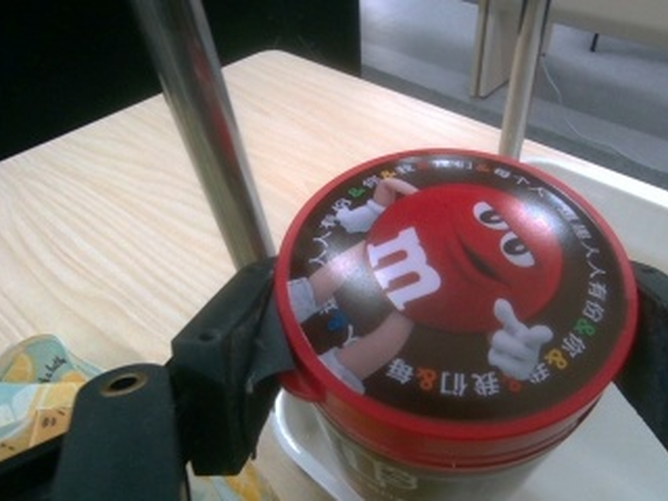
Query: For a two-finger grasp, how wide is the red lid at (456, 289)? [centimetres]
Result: 6.1 cm
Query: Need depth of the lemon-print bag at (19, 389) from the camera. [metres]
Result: 0.178 m
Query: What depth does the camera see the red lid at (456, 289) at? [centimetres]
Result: 7.8 cm
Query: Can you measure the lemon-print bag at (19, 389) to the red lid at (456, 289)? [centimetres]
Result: 19.5 cm
